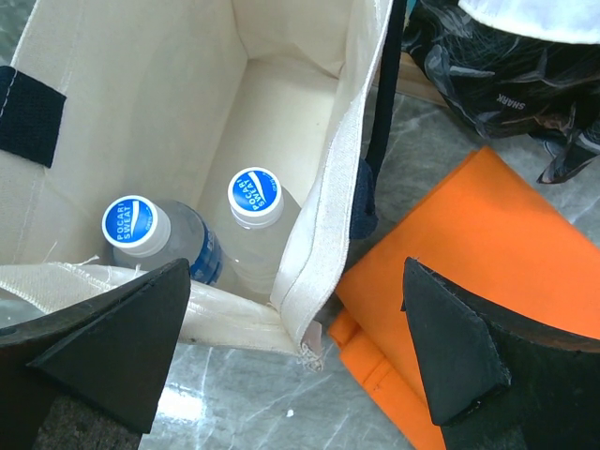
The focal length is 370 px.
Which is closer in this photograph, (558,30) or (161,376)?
(161,376)

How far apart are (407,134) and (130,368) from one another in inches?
16.76

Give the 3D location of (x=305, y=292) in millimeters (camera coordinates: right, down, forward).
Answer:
(-1, 31, 162)

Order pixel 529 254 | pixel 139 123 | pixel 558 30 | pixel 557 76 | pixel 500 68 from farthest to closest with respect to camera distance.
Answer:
pixel 529 254
pixel 500 68
pixel 557 76
pixel 139 123
pixel 558 30

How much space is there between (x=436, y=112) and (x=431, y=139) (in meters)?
0.041

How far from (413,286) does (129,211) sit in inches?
5.93

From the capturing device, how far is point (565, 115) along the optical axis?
366mm

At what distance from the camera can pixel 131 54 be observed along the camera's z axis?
0.770ft

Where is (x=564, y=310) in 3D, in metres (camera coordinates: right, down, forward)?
(0.261, 0.089, 0.370)

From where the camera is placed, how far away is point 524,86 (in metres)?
0.325

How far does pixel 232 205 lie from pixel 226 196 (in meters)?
0.220

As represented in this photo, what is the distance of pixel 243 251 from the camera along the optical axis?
24.5 cm

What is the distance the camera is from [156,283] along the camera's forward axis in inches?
4.68

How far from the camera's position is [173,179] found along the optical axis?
1.112 feet

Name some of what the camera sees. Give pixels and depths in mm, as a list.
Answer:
- folded orange cloth [487,272]: 374 mm

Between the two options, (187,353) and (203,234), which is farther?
(187,353)

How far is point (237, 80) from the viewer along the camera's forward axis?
1.464 ft

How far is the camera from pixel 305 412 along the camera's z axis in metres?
0.359
